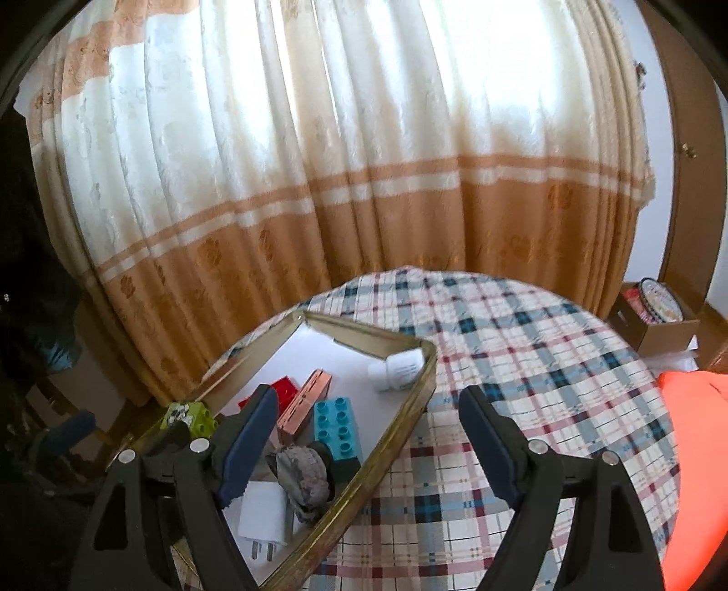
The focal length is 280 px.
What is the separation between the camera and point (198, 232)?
0.604 meters

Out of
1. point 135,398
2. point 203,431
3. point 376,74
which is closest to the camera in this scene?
point 203,431

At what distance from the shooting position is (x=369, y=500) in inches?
7.49

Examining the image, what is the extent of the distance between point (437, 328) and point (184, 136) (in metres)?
0.723

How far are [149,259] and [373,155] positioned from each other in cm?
75.7

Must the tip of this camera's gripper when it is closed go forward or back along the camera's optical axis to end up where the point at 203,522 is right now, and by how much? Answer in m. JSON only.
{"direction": "back", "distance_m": 0.086}

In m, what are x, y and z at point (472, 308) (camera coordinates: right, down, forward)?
(0.145, -0.006, 0.366)

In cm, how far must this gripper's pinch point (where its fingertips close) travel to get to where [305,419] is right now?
11.8

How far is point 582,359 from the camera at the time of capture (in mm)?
250

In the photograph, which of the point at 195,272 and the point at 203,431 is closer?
the point at 203,431

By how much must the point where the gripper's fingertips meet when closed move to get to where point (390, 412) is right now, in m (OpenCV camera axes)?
(0.021, 0.058, 0.127)

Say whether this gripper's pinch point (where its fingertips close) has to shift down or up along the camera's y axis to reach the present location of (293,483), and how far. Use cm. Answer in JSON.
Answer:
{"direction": "down", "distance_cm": 7.2}

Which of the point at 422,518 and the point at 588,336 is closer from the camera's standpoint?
the point at 422,518

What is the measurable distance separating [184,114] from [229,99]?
0.525 feet

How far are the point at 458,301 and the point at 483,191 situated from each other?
318 mm

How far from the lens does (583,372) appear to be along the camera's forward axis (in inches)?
9.36

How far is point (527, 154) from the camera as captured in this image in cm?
50.7

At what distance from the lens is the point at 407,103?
438 millimetres

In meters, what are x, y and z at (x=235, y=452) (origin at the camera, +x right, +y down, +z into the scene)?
(-0.041, 0.043, 0.072)

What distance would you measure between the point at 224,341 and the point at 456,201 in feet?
2.376

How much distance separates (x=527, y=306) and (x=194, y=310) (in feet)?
2.783

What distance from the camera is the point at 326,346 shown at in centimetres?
34.6

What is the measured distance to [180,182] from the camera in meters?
0.525

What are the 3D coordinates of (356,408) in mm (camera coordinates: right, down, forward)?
(-10, 95, 266)

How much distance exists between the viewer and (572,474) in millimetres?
56

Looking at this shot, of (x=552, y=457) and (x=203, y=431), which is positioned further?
(x=203, y=431)

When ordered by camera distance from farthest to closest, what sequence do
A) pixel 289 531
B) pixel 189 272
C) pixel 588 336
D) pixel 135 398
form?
pixel 135 398, pixel 189 272, pixel 588 336, pixel 289 531
